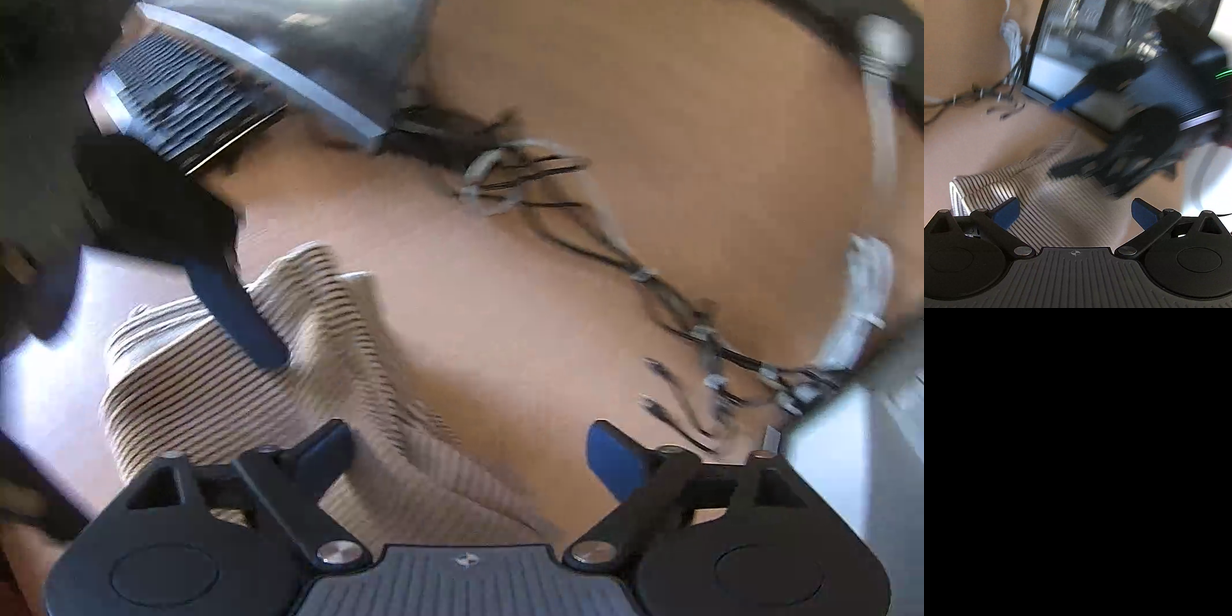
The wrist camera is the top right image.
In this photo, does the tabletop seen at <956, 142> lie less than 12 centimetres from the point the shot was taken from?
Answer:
no
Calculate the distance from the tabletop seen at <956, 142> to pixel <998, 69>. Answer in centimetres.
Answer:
23.5
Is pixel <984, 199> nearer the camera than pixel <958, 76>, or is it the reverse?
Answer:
pixel <984, 199>
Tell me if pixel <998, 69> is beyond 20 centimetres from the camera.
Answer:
yes
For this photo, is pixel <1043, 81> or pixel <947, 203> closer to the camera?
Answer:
pixel <947, 203>
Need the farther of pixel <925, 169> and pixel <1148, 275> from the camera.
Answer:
pixel <925, 169>
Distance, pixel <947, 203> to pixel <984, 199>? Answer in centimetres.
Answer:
6.8
